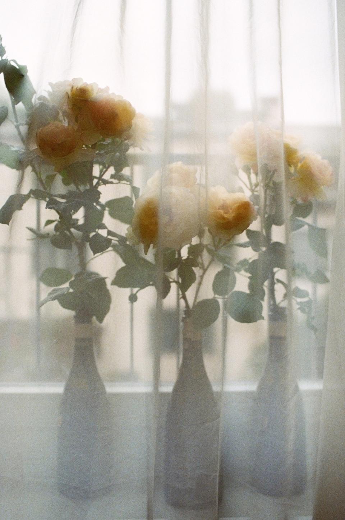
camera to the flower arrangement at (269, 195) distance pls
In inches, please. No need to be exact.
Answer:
Maybe 43 in.
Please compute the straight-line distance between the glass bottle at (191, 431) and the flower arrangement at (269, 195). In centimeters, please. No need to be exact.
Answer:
Just about 40 cm.
